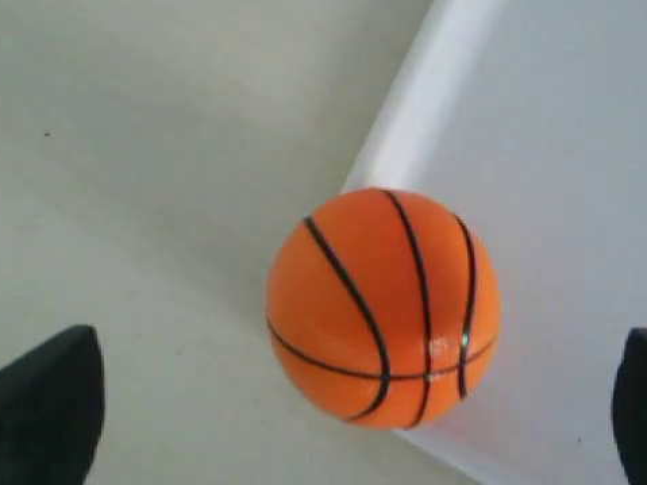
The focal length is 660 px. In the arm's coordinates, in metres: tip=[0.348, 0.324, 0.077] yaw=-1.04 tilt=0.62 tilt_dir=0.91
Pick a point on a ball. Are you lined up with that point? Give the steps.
Ball: pixel (382, 308)
Where the gripper would land if lowered straight down: (389, 371)
Offset right in the image ~ 0.000 m
Offset up in the image ~ 0.013 m
Image right, in the arm's axes = (cos(yaw), sin(yaw)) = (cos(-1.04), sin(-1.04)) = (0.506, -0.862)
Image up, in the arm's axes = (-sin(yaw), cos(yaw)) = (0.862, 0.506)
Move = offset right * image right + offset up * image up = 0.000 * (0.506, -0.862) + 0.013 * (0.862, 0.506) = (0.011, 0.007) m
New position = tip + move = (0.348, 0.324) + (0.011, 0.007) = (0.359, 0.331) m
Distance to move = sqrt(0.011**2 + 0.007**2) = 0.013 m
Lined up (within 0.02 m)? 0.013 < 0.02, so yes
